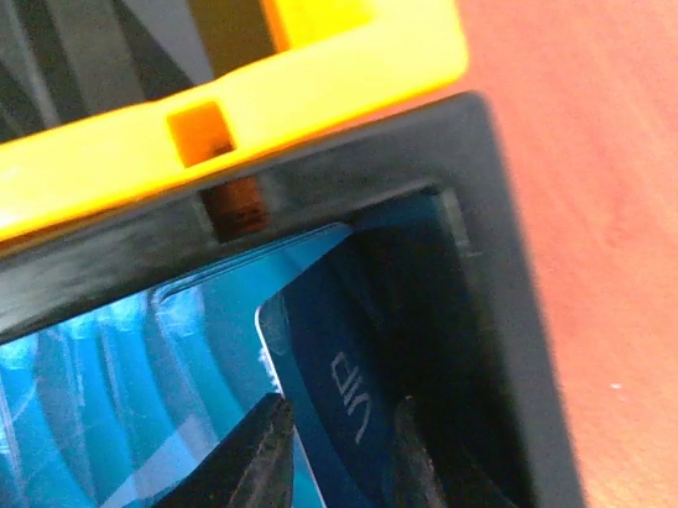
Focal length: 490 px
How far is it from the spot at pixel <531, 213> over to the spot at pixel <295, 370>?
Options: 48 mm | 329 mm | 173 mm | 91 mm
91 mm
How far back from the lens is the spot at pixel <601, 61>?
Options: 298 mm | 143 mm
143 mm
Is it the case that the spot at pixel <476, 252> is closer to the camera than the spot at pixel <630, 97>?
Options: Yes | No
Yes
What distance separates the spot at pixel <531, 213> from the camera?
Options: 148 mm | 81 mm
148 mm
Which is farther away in this picture, the spot at pixel <167, 73> or the spot at pixel <295, 370>?
Options: the spot at pixel <167, 73> | the spot at pixel <295, 370>
the spot at pixel <167, 73>
Compute the depth of the spot at pixel <58, 483> in camera coordinates.
Options: 110 mm | 76 mm
110 mm
